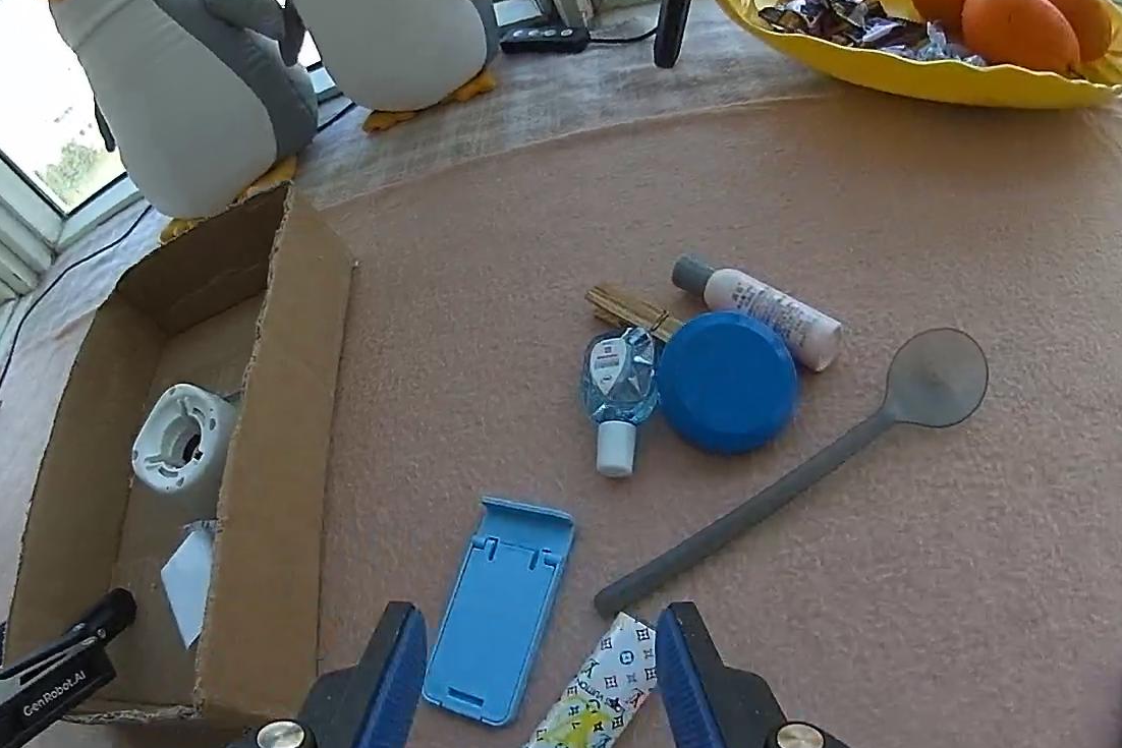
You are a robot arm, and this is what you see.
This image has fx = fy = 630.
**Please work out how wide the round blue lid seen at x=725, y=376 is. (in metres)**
0.049 metres

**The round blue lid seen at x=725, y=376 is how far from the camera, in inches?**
8.1 inches

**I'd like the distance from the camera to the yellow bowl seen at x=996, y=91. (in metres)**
0.201 metres

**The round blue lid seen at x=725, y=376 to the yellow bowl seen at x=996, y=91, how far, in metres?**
0.213 metres

